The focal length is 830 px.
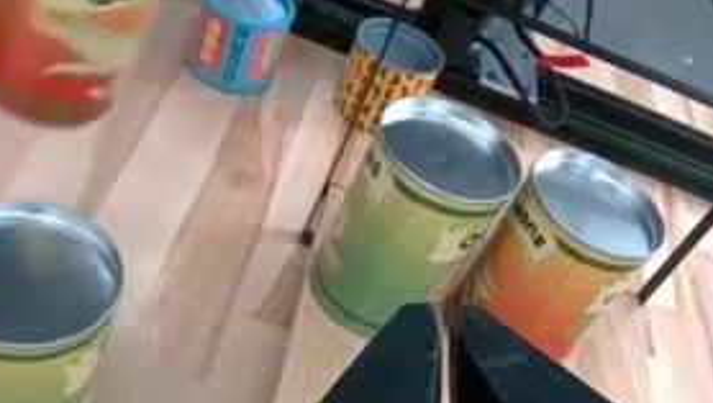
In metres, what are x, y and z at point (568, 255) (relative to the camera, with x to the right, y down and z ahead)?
(0.091, 0.023, 0.355)

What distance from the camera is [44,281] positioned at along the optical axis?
11.83 inches

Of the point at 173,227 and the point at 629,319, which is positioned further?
the point at 629,319

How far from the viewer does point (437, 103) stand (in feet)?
1.259

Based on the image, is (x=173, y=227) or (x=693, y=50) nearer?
(x=173, y=227)

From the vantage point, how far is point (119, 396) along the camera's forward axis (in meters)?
0.382

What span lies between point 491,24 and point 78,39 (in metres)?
0.395

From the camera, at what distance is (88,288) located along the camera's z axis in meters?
0.305

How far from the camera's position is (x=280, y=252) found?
48.2 centimetres

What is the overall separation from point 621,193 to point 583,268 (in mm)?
50

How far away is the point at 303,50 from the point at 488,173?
1.039ft

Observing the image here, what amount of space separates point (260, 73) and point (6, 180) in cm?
18.7

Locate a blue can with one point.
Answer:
[244, 29]

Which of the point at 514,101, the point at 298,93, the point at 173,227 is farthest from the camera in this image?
the point at 514,101

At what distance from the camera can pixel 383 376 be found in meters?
0.083

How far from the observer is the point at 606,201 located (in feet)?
1.237

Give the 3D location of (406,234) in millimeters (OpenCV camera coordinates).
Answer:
(21, 14, 355)

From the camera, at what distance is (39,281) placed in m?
0.300

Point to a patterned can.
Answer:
[391, 70]
